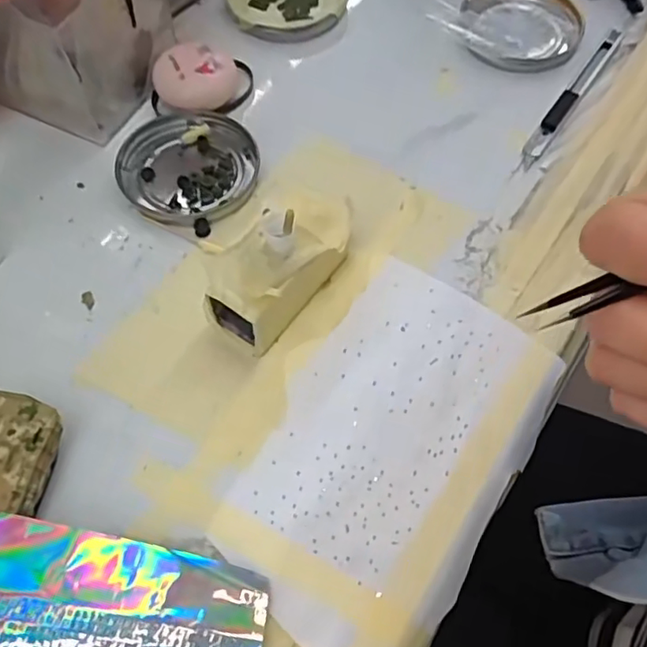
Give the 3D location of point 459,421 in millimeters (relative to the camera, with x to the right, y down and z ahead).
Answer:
(64, 47, 278)

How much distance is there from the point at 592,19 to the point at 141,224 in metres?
0.328

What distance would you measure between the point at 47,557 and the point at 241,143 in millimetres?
252

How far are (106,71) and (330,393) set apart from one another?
0.233m

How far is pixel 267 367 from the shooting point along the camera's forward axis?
0.958ft

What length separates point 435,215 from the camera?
34.6cm

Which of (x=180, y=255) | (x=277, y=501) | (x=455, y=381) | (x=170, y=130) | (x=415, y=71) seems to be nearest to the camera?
(x=277, y=501)

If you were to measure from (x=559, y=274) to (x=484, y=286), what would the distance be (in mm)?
41

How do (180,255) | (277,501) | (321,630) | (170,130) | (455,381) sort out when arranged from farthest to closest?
(170,130) > (180,255) > (455,381) > (277,501) > (321,630)

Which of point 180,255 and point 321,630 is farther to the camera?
point 180,255

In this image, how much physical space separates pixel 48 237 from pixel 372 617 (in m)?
0.261

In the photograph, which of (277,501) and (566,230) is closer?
(277,501)

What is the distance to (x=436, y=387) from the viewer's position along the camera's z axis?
288mm

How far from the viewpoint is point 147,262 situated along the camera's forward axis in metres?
0.328

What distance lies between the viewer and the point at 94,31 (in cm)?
35.1

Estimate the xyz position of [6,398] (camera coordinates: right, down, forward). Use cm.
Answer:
(-14.1, 3.4, 26.3)

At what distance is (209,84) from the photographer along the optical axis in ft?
1.227

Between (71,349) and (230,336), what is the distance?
7.9 cm

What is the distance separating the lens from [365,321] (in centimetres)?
30.7

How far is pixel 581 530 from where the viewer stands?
41.5 centimetres

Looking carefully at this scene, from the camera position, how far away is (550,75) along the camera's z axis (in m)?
0.410

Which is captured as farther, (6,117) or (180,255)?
(6,117)

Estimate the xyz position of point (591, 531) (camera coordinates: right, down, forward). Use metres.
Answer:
(0.193, 0.150, 0.411)
